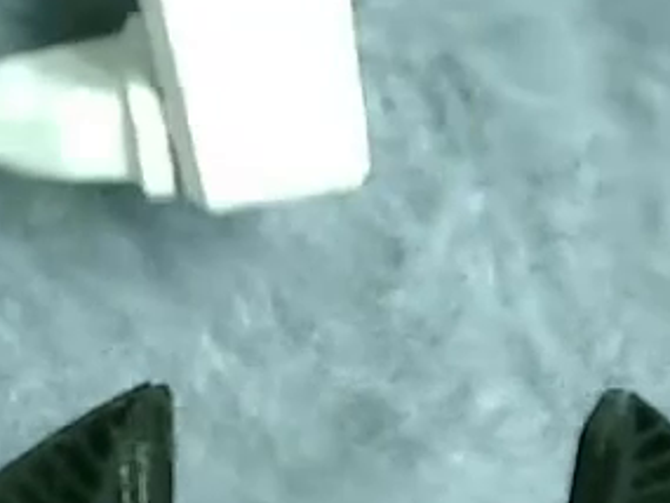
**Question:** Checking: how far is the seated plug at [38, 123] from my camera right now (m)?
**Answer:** 0.119 metres

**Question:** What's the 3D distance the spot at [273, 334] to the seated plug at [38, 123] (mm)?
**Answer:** 52 millimetres

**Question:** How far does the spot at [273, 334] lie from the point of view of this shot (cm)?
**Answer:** 15.6 centimetres

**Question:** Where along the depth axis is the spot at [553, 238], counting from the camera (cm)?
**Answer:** 16.0 centimetres

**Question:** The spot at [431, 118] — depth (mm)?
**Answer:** 150 millimetres

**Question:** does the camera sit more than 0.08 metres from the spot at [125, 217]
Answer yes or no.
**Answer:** Yes

